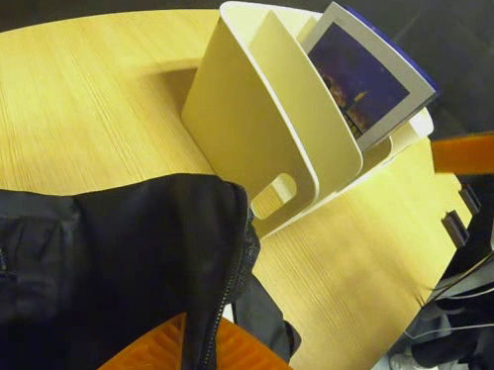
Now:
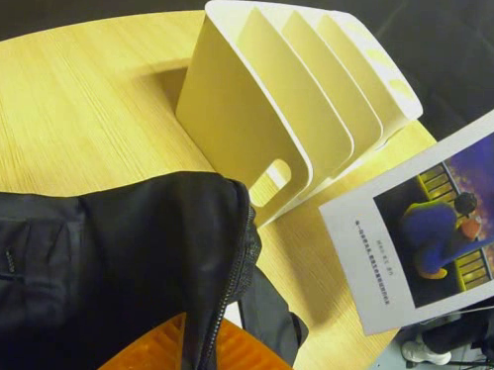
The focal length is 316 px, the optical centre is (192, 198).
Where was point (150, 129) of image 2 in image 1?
[154, 129]
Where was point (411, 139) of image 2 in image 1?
[419, 157]
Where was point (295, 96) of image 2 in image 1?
[305, 105]
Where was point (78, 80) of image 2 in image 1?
[84, 75]
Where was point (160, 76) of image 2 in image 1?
[168, 76]
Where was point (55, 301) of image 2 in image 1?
[48, 299]
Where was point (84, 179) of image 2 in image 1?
[82, 178]
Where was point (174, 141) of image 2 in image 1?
[177, 144]
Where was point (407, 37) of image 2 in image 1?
[420, 48]
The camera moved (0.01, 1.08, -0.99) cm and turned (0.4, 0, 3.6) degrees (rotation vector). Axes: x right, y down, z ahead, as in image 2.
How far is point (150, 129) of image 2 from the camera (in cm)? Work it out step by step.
In image 1: (154, 129)
Lens distortion: too large to triangulate
Depth ≈ 40.9 cm
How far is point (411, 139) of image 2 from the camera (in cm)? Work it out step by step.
In image 1: (419, 157)
Lens distortion: too large to triangulate
Depth ≈ 60.1 cm
